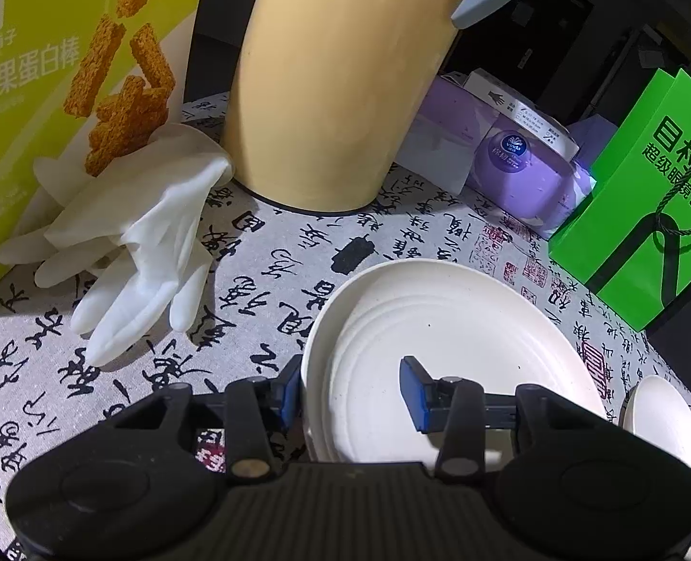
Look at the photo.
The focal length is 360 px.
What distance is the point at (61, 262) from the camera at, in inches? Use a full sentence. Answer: Looking through the camera, the point at (61, 262) is about 5.5 inches away.
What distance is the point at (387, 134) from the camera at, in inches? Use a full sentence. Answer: Looking through the camera, the point at (387, 134) is about 8.9 inches away.
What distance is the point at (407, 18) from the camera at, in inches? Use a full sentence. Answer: Looking through the camera, the point at (407, 18) is about 6.1 inches away.
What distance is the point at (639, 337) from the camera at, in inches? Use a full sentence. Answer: Looking through the camera, the point at (639, 337) is about 12.8 inches away.
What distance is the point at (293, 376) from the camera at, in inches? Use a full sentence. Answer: Looking through the camera, the point at (293, 376) is about 5.0 inches away.
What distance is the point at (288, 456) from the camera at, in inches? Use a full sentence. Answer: Looking through the camera, the point at (288, 456) is about 5.4 inches away.
